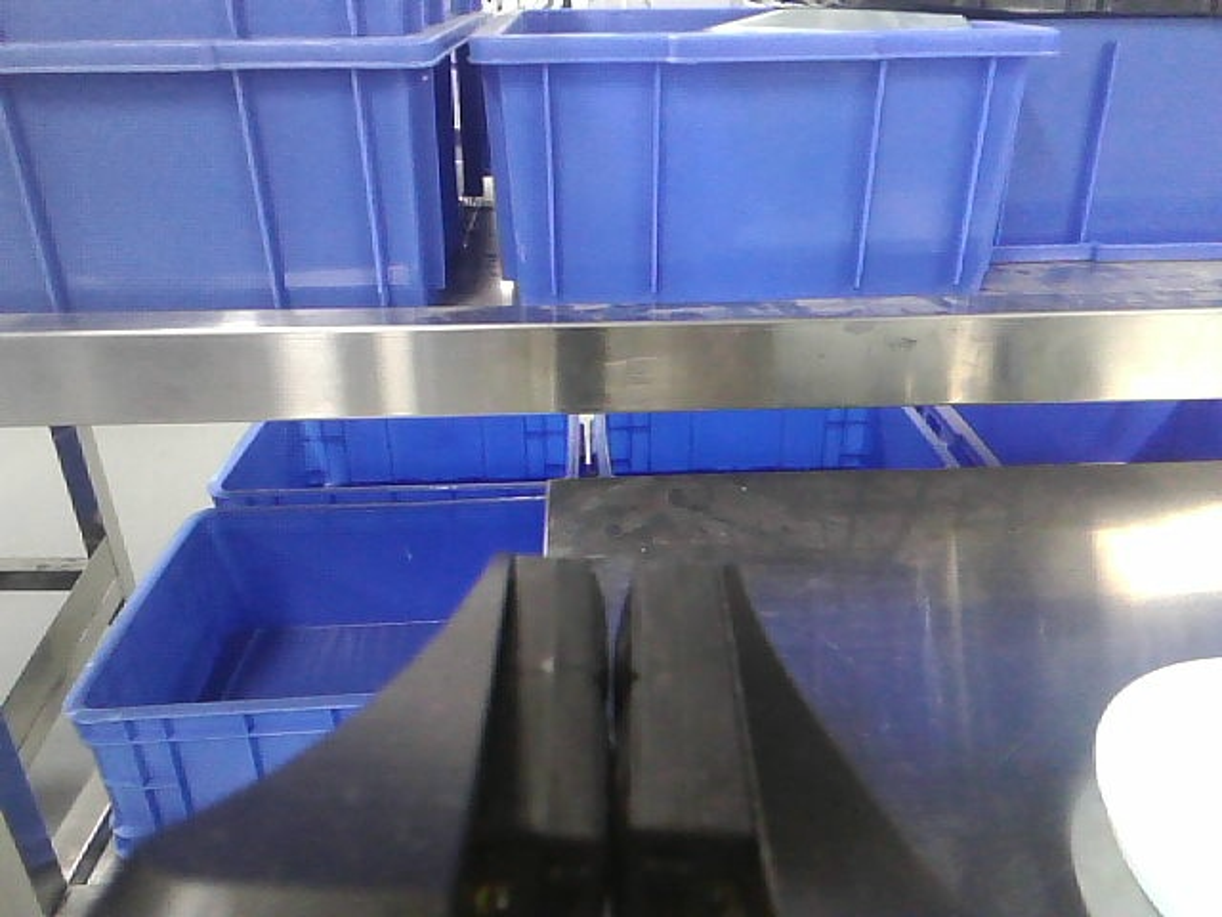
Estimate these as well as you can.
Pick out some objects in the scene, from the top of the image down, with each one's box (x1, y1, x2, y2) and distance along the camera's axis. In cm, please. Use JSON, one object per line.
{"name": "blue plastic bin", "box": [470, 10, 1056, 304], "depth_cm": 58.9}
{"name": "blue plastic bin", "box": [0, 13, 481, 311], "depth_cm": 56.7}
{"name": "blue plastic bin", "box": [995, 17, 1222, 262], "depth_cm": 69.5}
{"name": "metal shelf", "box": [0, 212, 1222, 426], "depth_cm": 56.9}
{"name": "blue plastic bin", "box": [594, 409, 943, 476], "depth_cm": 133.8}
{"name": "blue plastic bin", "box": [210, 415, 580, 506], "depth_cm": 134.6}
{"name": "metal shelf", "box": [546, 462, 1222, 917], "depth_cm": 45.3}
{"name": "blue plastic bin", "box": [67, 497, 544, 854], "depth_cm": 113.2}

